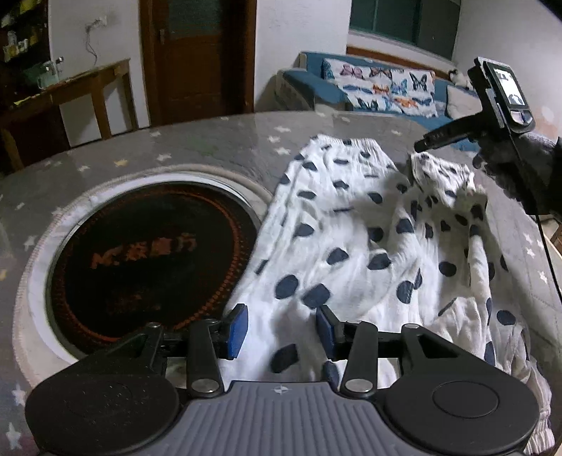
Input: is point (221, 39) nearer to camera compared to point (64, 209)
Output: No
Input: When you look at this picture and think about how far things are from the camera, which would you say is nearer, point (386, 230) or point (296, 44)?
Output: Point (386, 230)
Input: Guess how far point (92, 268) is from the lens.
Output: 21.3 centimetres
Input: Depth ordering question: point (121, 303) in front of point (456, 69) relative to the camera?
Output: Yes
